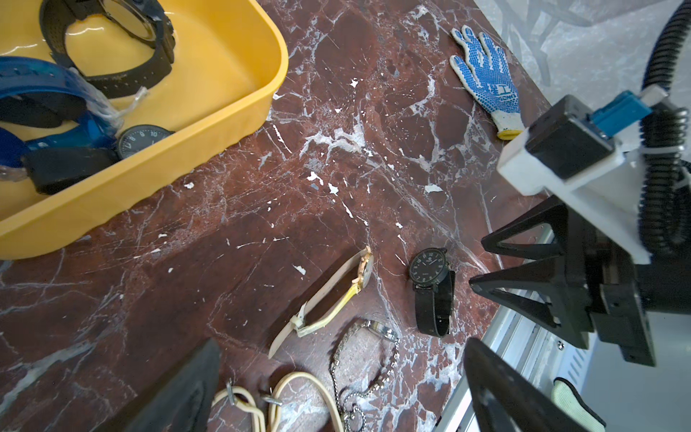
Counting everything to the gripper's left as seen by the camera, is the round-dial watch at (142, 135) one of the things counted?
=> yes
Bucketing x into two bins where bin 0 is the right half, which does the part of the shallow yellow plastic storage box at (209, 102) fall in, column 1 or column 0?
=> column 1
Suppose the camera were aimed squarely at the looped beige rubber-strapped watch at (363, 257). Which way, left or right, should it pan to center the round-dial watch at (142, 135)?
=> left
